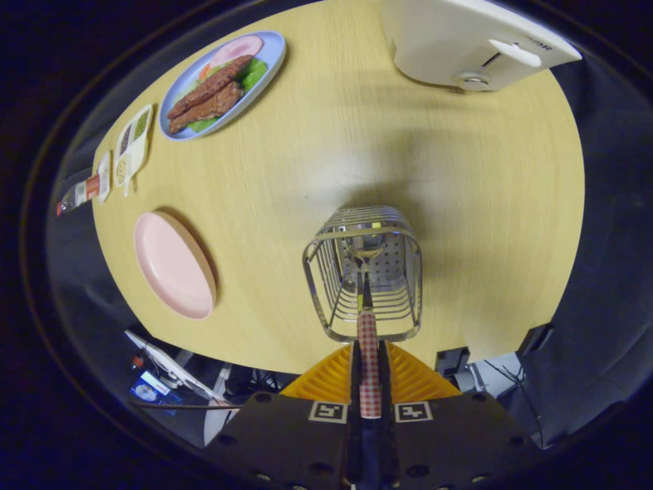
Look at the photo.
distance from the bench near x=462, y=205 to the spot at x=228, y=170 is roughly 26.9 centimeters
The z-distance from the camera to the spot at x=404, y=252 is 20.5 centimeters.
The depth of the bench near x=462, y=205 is 18.6 centimeters.
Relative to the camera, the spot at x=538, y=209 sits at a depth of 15.8 centimeters.
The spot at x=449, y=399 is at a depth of 5.2 centimeters.
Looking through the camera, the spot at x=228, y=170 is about 23.4 centimeters away.
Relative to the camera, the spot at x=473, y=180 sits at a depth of 17.3 centimeters.
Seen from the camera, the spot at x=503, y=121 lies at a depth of 13.4 centimeters.
